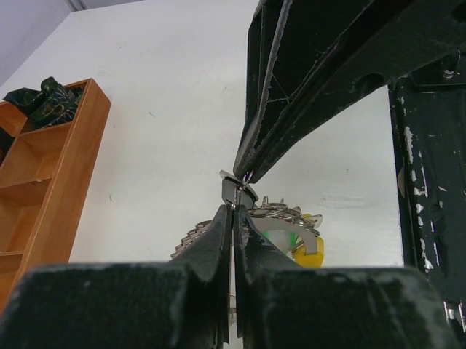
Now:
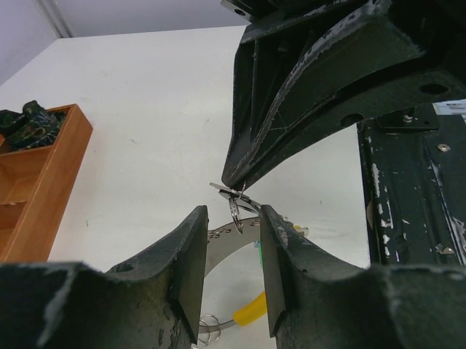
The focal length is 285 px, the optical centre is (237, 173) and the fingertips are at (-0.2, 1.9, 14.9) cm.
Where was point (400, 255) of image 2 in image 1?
[435, 225]
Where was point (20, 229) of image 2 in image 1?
[47, 205]
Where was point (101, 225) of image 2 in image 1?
[124, 199]
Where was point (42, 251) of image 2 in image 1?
[70, 225]
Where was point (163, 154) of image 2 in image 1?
[181, 126]
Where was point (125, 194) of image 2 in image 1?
[145, 168]
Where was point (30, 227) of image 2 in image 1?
[56, 203]
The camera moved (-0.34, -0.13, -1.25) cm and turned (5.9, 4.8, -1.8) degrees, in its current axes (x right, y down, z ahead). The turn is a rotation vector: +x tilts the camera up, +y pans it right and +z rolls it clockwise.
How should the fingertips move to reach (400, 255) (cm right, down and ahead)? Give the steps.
Same point in image 1: (435, 225)
Lens distortion: small
Corrected for the turn = (435, 225) rotated by (-5.9, -4.8, 1.8) degrees = (404, 258)
Shift in x = 404 - 400 = 4 px, too small to triangulate
Depth by eye ~ 25.1 cm
Right of the camera ~ 14.6 cm
Down from the camera ~ 7.3 cm
From the fingertips = (right, down, depth) - fingertips = (14.6, 7.3, 25.1) - (-0.2, 1.9, 14.9) = (14.8, 5.4, 10.2) cm
Is that point where the fingertips would close? no
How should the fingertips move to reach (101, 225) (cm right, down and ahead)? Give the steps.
Same point in image 1: (124, 199)
Lens distortion: small
Corrected for the turn = (124, 199) rotated by (-5.9, -4.8, 1.8) degrees = (92, 226)
Shift in x = 92 - 101 = -9 px, too small to triangulate
Depth by eye ~ 32.4 cm
Right of the camera ~ -15.6 cm
Down from the camera ~ 6.0 cm
From the fingertips = (right, down, depth) - fingertips = (-15.6, 6.0, 32.4) - (-0.2, 1.9, 14.9) = (-15.4, 4.1, 17.5) cm
Is that point where the fingertips would close? no
